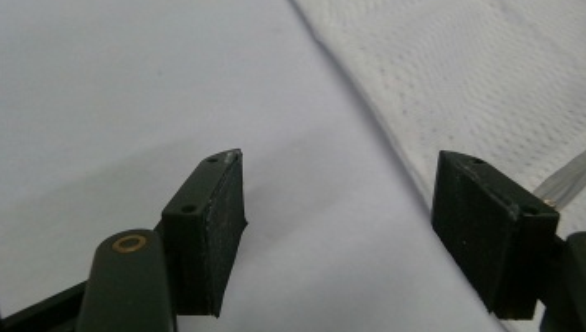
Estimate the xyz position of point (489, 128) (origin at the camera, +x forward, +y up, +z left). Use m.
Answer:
(0.185, 0.020, -0.104)

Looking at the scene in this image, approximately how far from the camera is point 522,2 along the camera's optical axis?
23.7 cm

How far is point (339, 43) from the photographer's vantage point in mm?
173

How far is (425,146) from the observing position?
16.6cm

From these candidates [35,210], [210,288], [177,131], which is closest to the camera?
[210,288]

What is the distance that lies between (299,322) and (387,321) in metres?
0.034

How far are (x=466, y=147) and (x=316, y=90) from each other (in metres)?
0.081

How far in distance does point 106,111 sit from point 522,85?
0.217 meters

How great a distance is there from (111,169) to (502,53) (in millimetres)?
217

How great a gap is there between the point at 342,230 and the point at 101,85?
0.341ft

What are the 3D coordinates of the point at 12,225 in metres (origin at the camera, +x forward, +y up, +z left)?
(0.109, -0.018, 0.084)

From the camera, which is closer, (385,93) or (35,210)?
(35,210)

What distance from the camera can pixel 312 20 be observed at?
6.81 inches

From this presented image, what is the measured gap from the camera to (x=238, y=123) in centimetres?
14.2

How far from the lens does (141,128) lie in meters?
0.130

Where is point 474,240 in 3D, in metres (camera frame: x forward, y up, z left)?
(0.082, -0.017, -0.043)

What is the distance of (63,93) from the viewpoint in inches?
4.99

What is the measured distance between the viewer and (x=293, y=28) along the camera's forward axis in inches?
6.59

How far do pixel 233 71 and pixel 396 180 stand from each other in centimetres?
8.3

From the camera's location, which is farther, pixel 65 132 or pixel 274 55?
pixel 274 55

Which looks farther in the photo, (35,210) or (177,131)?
(177,131)

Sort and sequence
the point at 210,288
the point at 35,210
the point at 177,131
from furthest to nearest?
1. the point at 177,131
2. the point at 35,210
3. the point at 210,288

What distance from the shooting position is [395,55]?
182mm
